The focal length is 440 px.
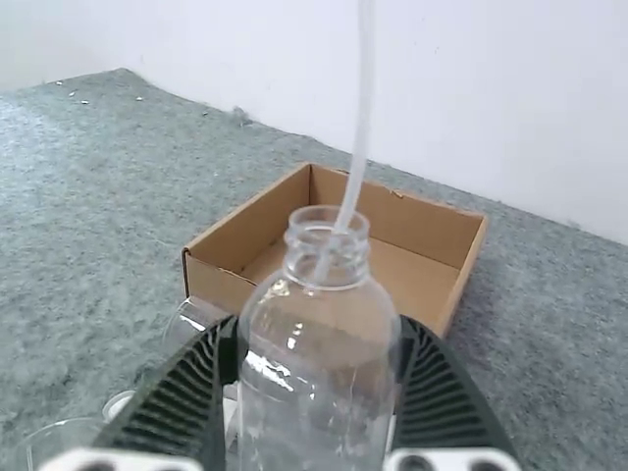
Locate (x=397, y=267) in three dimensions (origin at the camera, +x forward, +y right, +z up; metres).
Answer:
(0.345, 0.058, -0.024)

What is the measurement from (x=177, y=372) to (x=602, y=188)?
0.425 m

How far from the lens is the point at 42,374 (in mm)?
243

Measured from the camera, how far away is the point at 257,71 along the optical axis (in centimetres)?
54.2

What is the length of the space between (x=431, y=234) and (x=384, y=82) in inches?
7.85

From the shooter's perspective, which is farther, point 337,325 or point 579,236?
point 579,236

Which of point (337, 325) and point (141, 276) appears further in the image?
point (141, 276)

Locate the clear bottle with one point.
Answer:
(324, 285)

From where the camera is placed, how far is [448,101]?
1.444 feet

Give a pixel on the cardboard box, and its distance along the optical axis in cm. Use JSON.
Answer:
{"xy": [422, 226], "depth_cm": 34.9}

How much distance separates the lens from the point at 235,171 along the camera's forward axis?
45.8 centimetres

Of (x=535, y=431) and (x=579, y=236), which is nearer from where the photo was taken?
(x=535, y=431)

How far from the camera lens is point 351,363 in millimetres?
112

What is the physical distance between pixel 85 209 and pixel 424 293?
11.33 inches

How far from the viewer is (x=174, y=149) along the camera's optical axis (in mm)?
487

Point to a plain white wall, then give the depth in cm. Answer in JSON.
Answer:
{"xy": [442, 79], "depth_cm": 43.5}

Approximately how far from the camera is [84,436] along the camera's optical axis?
21.7 centimetres

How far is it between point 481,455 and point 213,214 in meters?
0.342

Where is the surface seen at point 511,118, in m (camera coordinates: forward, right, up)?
(0.417, 0.177, 0.111)

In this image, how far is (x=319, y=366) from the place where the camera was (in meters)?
0.112
